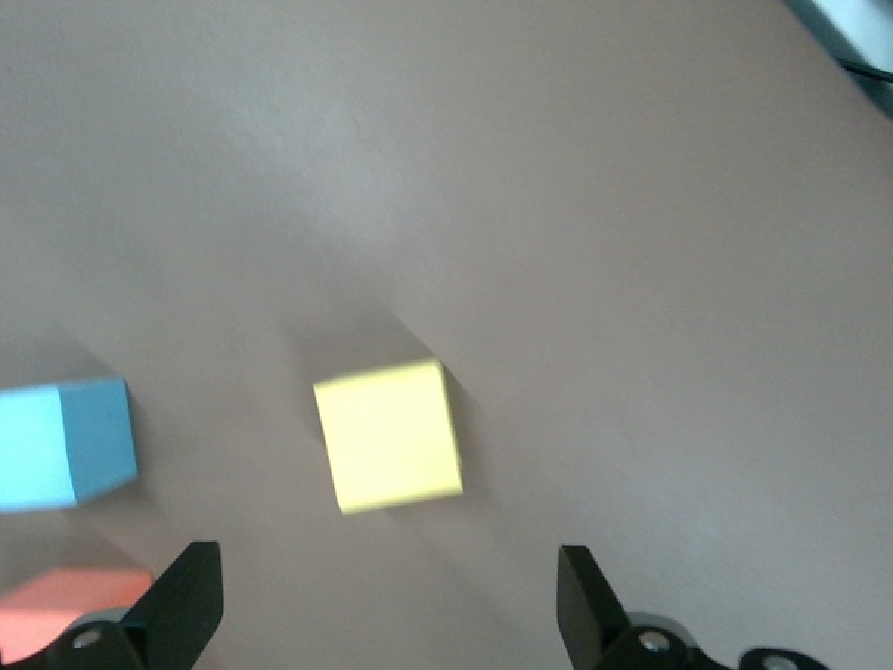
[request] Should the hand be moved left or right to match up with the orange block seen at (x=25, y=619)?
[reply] left
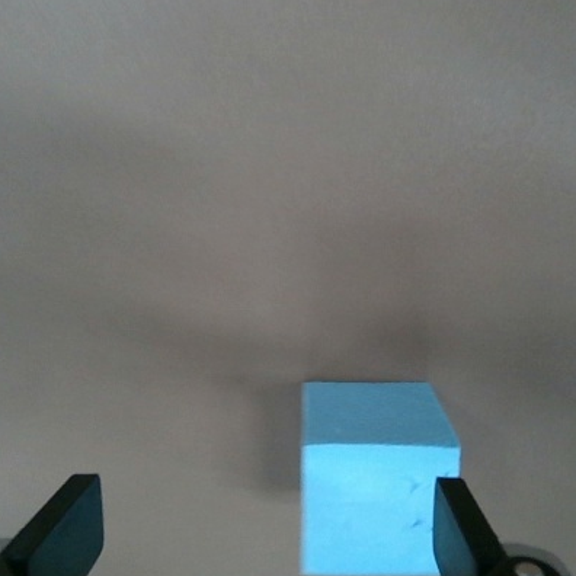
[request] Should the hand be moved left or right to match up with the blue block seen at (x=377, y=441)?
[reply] right
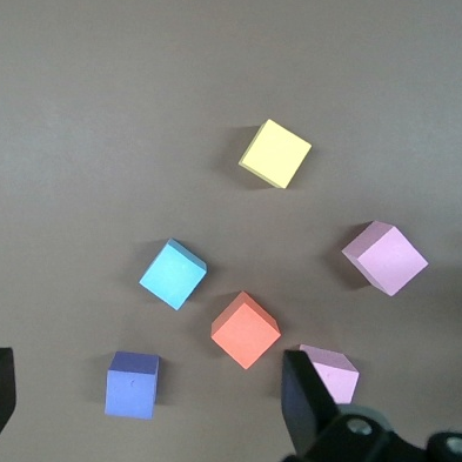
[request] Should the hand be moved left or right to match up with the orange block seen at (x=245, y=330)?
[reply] right
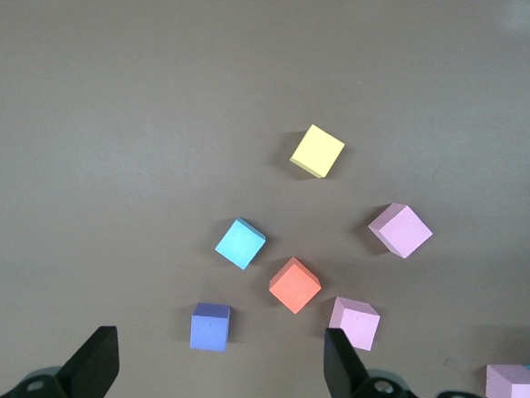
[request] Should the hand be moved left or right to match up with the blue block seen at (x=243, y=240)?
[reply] right
